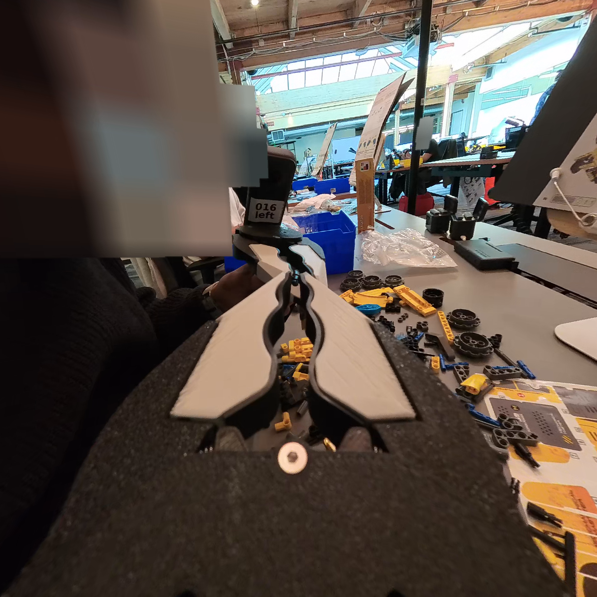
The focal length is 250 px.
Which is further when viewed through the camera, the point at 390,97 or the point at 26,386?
the point at 390,97

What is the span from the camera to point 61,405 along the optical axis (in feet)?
0.567

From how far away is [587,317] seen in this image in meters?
0.326

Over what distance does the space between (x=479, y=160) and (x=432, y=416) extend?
2.736 meters

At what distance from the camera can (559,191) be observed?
0.885ft

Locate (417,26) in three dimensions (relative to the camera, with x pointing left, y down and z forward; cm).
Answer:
(-220.2, -502.7, 462.5)

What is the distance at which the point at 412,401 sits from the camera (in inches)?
2.66

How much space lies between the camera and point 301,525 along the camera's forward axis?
43mm

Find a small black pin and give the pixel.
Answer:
(294, 280)

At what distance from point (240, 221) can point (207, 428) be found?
126.8cm

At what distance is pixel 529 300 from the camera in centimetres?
37.9

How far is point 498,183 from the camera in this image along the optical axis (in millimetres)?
377

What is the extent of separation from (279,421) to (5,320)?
0.735 feet

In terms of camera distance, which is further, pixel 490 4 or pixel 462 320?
pixel 490 4

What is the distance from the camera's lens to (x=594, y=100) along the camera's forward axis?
0.277 meters

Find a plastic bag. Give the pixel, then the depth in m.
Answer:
(404, 248), 0.540 m

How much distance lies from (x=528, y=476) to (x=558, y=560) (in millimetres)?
47

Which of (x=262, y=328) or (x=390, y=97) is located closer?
(x=262, y=328)

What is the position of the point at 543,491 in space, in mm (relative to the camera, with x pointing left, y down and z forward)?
(-174, 137, 178)
